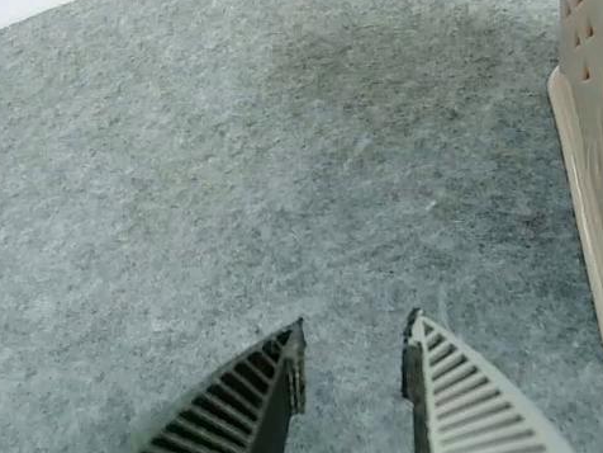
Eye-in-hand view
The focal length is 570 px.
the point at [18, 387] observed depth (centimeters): 23.2
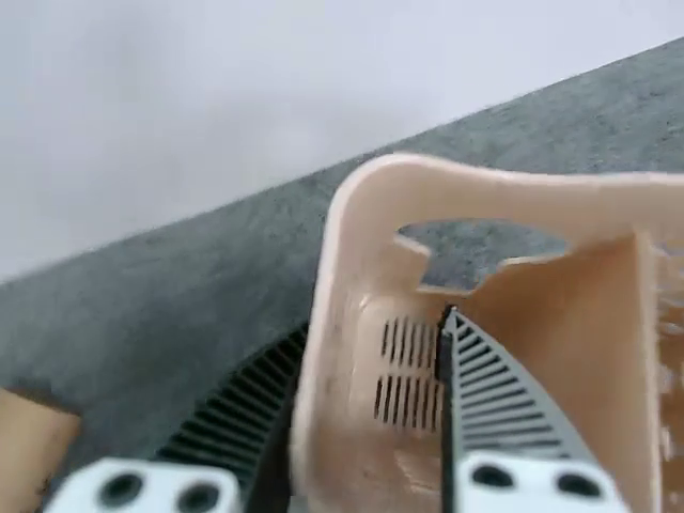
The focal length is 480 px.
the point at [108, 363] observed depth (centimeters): 31.8
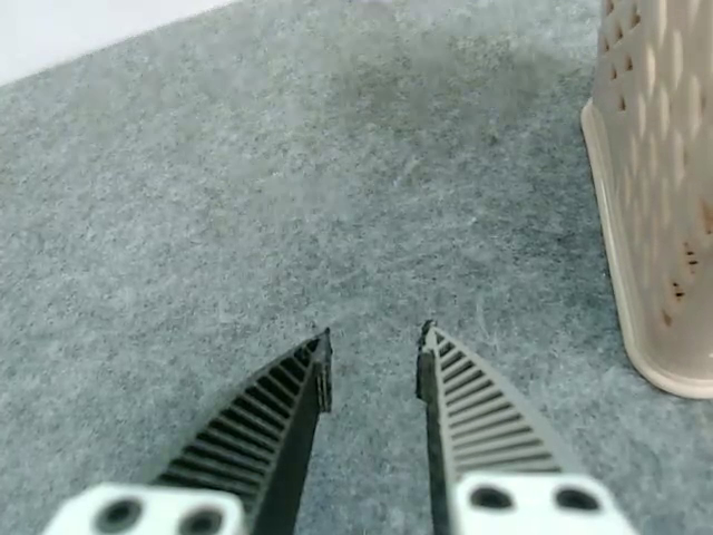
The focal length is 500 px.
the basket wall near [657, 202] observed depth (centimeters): 14.1
